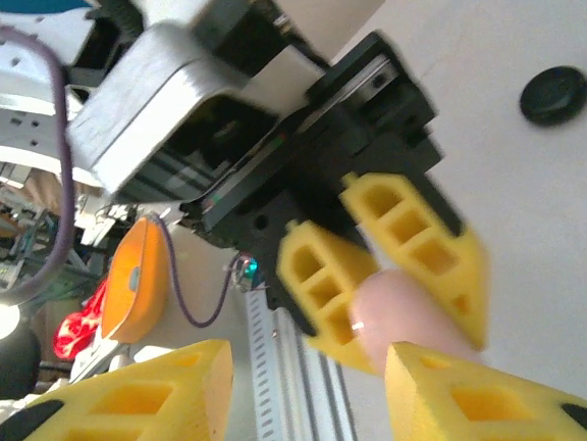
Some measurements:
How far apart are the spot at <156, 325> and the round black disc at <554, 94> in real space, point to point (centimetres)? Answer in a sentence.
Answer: The 3D distance between the spot at <156, 325> and the round black disc at <554, 94> comes to 71.3 cm.
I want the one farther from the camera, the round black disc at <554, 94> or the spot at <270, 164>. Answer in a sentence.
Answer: Of the round black disc at <554, 94> and the spot at <270, 164>, the more distant from the viewpoint is the round black disc at <554, 94>.
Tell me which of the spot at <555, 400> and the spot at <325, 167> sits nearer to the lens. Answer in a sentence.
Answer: Of the spot at <325, 167> and the spot at <555, 400>, the one nearer the lens is the spot at <555, 400>.
